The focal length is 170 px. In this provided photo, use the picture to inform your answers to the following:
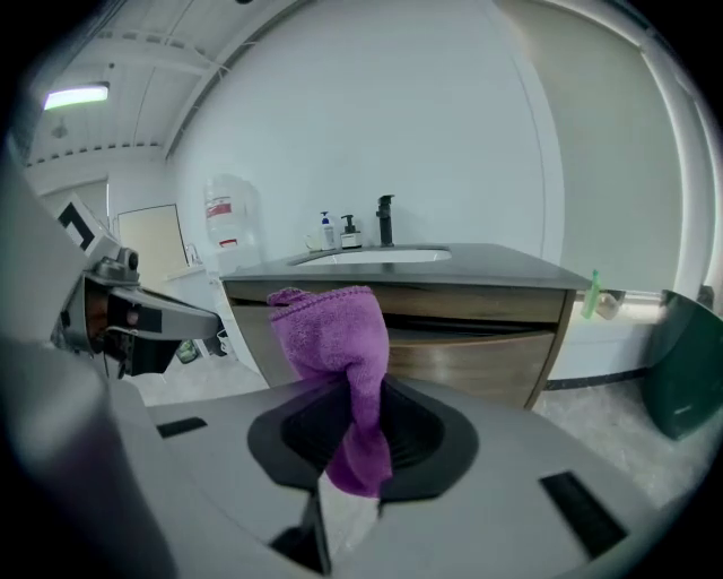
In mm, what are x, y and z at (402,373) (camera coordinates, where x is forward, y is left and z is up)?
(279, -69, -151)

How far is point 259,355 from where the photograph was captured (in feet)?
1.696

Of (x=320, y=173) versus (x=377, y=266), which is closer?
(x=377, y=266)

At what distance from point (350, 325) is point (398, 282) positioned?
0.595 feet

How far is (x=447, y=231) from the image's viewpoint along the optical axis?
23.70 inches

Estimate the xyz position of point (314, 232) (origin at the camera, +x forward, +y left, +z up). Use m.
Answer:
(0.772, 0.233, 0.266)

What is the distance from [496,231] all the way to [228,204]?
1419 mm

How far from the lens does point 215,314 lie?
1304 mm

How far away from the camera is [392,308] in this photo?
27.6 cm

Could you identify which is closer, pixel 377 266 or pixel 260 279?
pixel 377 266

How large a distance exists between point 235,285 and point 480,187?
88.6 centimetres

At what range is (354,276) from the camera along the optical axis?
0.269m

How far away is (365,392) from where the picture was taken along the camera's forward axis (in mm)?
89

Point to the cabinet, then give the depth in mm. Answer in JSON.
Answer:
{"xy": [486, 354], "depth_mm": 227}

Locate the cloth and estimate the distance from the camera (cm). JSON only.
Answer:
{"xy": [336, 334], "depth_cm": 8.8}

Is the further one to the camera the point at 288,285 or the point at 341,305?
the point at 288,285

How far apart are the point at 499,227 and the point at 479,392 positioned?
580mm

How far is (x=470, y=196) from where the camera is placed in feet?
1.726

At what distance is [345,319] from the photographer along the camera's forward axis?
87 mm
